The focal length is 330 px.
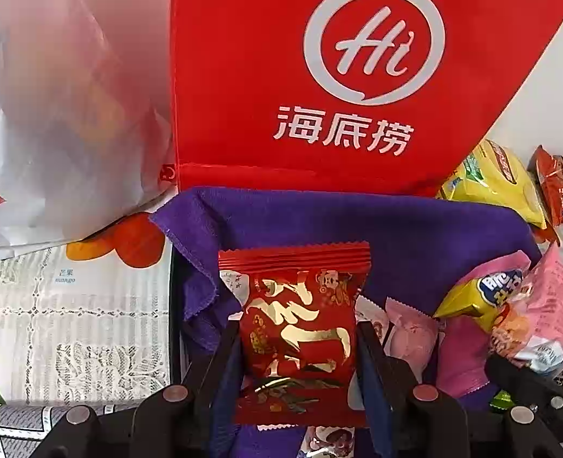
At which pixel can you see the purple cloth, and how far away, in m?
[359,221], 0.259 m

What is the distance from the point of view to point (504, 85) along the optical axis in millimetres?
175

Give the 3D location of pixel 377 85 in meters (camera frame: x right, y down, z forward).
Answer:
(0.057, -0.088, 0.183)

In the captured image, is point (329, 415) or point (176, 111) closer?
point (329, 415)

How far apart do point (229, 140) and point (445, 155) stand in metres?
0.161

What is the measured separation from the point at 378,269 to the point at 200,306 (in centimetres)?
14.1

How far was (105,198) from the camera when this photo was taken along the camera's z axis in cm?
20.8

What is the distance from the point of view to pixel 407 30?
0.151 meters

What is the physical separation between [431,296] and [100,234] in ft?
0.873

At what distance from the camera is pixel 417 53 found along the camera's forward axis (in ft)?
0.536

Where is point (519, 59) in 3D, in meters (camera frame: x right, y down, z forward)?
(0.154, -0.114, 0.156)

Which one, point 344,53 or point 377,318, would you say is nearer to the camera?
point 344,53

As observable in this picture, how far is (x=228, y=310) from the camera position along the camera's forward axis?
0.655ft

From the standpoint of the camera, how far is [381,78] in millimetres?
178

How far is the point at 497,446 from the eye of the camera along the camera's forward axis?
5.6 cm

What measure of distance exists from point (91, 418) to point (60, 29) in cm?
18.0

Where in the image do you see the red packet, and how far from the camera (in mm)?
(299, 329), 99 mm

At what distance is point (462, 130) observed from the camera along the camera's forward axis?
8.31 inches

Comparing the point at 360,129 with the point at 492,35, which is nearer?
the point at 492,35
